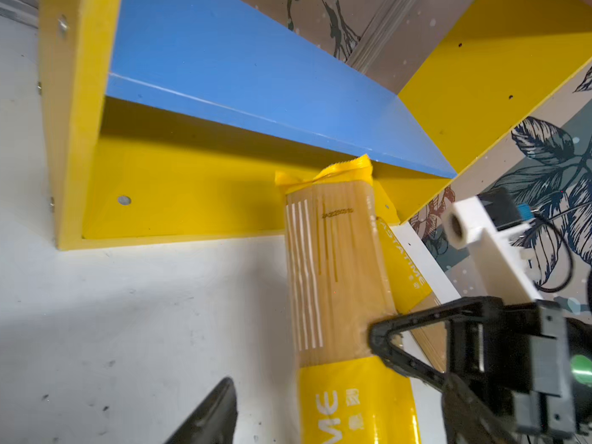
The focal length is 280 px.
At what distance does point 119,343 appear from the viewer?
21.8 centimetres

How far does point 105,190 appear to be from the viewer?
267 mm

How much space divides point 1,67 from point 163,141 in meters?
0.14

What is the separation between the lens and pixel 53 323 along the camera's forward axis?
8.24 inches

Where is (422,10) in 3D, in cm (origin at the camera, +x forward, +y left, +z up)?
(59.3, -27.9, 43.3)

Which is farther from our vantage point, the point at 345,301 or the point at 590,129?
the point at 590,129

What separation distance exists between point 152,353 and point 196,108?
0.537 feet

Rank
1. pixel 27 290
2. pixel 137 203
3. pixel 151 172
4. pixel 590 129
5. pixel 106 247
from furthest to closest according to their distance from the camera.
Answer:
1. pixel 590 129
2. pixel 151 172
3. pixel 137 203
4. pixel 106 247
5. pixel 27 290

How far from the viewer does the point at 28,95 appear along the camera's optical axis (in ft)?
0.98

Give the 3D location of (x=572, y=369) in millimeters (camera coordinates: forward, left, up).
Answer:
(145, -164, -82)

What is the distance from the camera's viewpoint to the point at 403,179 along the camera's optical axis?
21.39 inches

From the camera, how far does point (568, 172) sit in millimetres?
432

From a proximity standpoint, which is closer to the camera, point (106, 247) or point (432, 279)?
point (106, 247)

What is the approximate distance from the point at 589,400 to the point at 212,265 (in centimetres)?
29.6

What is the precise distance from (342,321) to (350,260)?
0.135ft

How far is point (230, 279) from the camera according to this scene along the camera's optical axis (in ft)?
0.95

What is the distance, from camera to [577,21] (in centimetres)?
33.5

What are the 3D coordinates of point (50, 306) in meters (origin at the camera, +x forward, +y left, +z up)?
(0.213, 0.157, -0.052)

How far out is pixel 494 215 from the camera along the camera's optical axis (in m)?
0.19

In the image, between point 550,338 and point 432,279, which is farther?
point 432,279

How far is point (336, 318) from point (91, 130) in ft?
0.58

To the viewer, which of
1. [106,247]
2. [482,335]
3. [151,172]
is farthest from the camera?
[151,172]

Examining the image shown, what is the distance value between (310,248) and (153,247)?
143 millimetres
